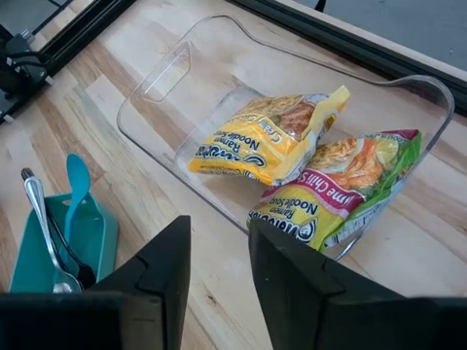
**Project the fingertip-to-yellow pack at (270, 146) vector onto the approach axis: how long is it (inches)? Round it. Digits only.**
7

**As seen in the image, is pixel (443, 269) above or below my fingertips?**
below

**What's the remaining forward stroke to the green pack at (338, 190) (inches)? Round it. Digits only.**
5

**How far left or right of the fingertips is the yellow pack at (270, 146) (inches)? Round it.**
right 2

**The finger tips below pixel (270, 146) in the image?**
yes

